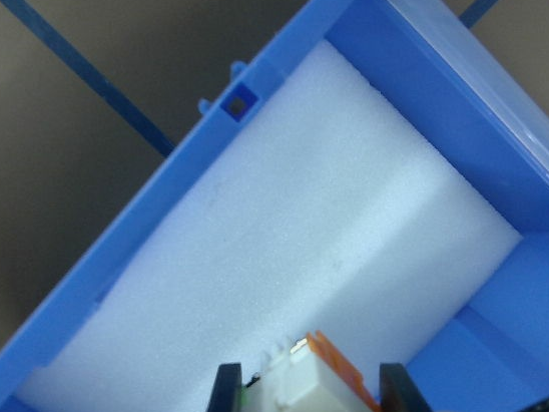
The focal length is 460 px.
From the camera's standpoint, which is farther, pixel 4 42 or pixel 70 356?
pixel 70 356

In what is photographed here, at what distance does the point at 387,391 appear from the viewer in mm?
142

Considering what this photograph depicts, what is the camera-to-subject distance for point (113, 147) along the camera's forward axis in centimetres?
23.3

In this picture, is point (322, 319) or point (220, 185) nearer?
point (220, 185)

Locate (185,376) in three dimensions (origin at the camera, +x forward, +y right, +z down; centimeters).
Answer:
(25.1, -4.8, 9.3)

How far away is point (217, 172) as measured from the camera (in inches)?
9.06

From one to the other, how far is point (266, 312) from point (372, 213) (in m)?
0.08

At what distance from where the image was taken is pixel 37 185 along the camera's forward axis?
23.3 centimetres

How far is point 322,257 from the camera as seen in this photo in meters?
0.25

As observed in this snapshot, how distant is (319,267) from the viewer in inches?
9.76

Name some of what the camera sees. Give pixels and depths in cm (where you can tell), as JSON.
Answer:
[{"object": "button", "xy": [304, 393]}, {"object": "white foam", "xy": [284, 248], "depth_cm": 24.3}]

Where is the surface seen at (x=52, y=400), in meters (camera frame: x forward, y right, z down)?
(0.245, -0.119, 0.104)

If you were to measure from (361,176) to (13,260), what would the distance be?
18.5cm

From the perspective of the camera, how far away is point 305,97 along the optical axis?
22.8cm

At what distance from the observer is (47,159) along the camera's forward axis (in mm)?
231

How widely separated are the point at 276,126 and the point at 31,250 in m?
0.14

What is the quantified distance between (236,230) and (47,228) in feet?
0.32
